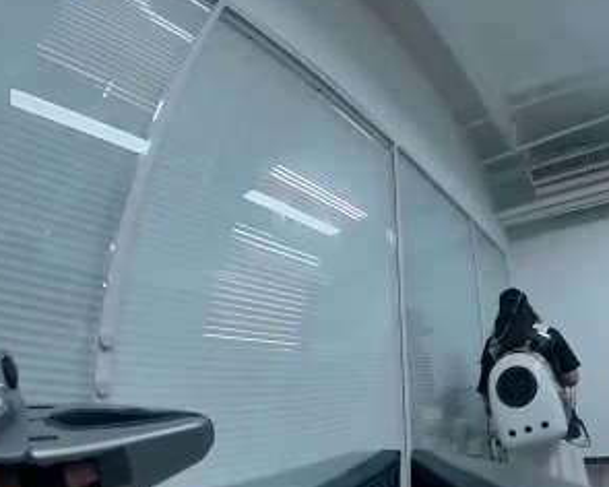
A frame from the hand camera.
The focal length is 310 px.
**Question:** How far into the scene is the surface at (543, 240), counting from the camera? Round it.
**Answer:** 2.7 m

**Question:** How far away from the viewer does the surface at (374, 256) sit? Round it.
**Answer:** 1.3 m

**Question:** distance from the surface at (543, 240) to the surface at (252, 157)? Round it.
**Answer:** 3.1 m

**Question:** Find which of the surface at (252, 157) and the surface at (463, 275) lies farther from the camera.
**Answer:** the surface at (463, 275)

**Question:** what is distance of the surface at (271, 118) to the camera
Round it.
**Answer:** 1.1 m

